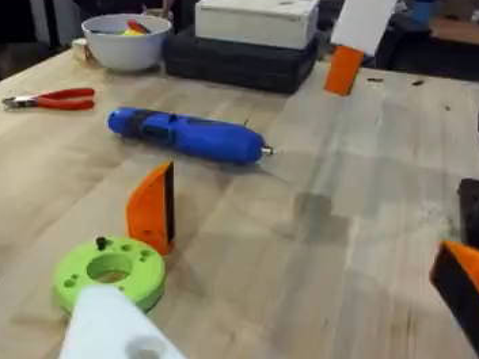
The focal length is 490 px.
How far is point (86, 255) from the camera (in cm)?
41.5
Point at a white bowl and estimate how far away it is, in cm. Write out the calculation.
Location: (128, 38)
Edge pixels: (87, 43), (163, 43)
Size in the image = 163 - 87 = 76 px
Physical size ≈ 12.4 cm
Depth = focal length * physical size / size in the image = 490 * 12.4 / 76 = 79.9 cm
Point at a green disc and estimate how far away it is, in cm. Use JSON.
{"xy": [110, 271], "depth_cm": 42.3}
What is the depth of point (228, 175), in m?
0.572
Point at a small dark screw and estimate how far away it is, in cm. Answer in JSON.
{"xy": [101, 243], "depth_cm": 42.0}
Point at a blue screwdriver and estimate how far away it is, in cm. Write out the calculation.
Location: (183, 134)
Edge pixels: (186, 153), (193, 117)
Size in the image = sqrt((193 - 186)^2 + (153 - 117)^2) = 37 px
Physical size ≈ 4.4 cm
Depth = focal length * physical size / size in the image = 490 * 4.4 / 37 = 58.3 cm
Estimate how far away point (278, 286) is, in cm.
42.0
